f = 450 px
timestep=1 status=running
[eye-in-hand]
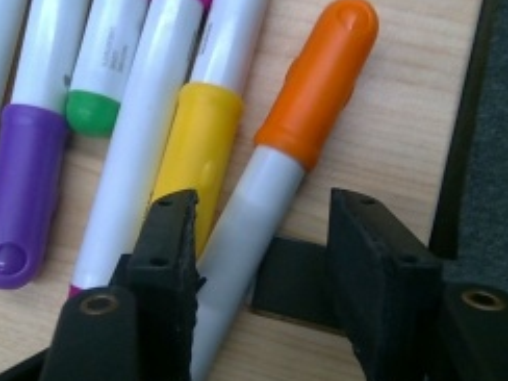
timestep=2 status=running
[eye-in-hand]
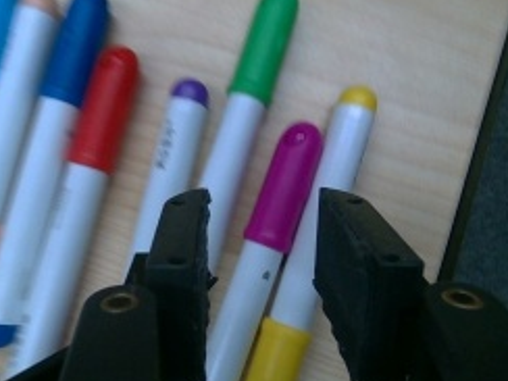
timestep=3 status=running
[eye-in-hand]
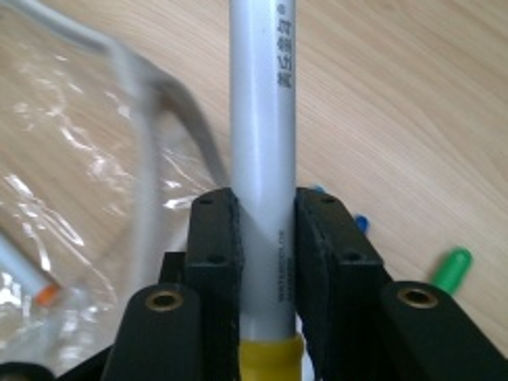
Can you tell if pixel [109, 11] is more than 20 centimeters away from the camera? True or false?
True
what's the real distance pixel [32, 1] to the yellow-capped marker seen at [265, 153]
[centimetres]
34.2 centimeters
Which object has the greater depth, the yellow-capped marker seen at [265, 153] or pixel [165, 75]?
Pixel [165, 75]
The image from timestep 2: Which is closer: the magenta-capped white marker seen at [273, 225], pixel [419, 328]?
Pixel [419, 328]
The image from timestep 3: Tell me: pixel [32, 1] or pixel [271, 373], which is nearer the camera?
Pixel [271, 373]
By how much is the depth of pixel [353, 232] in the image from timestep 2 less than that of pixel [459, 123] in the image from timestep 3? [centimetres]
27.9 centimeters
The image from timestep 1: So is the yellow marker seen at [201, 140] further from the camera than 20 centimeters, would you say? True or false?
False
